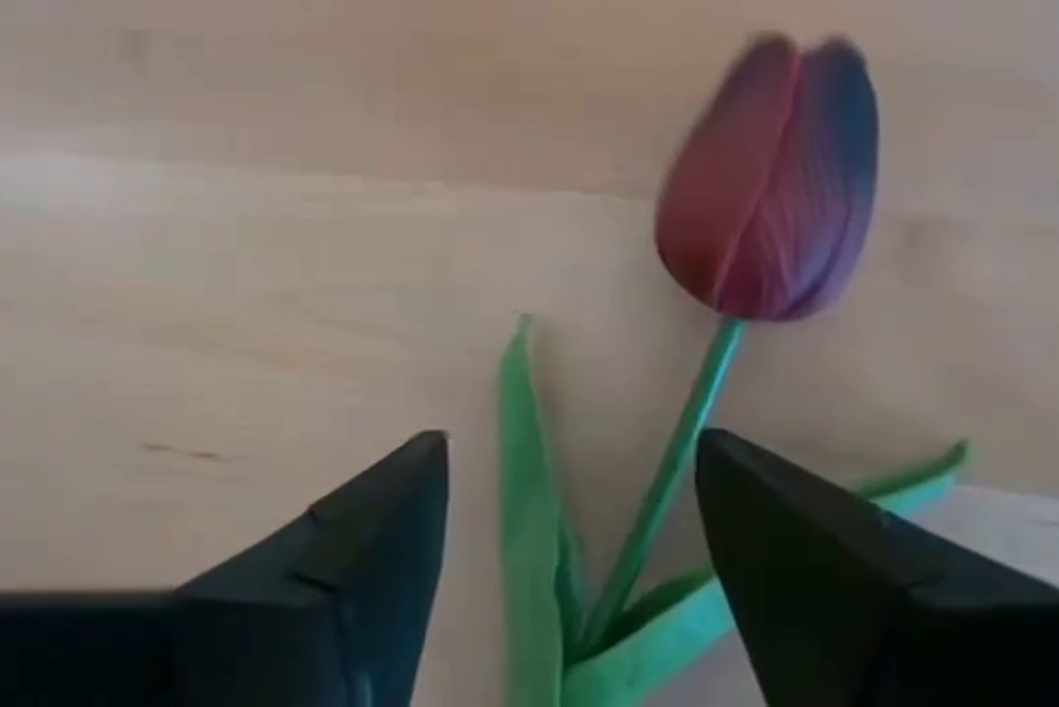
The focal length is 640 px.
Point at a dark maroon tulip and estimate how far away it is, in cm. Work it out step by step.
Location: (762, 221)
Edge pixels: (673, 170), (875, 185)
Size in pixels = sqrt((875 - 673)^2 + (185 - 170)^2) = 203 px
Real size: about 3.4 cm
Depth = focal length * real size / size in pixels = 640 * 3.4 / 203 = 10.7 cm
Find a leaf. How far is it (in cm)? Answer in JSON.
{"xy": [544, 585], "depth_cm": 13.9}
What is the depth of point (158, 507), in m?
0.175
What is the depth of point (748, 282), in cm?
10.8
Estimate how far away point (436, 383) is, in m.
0.147
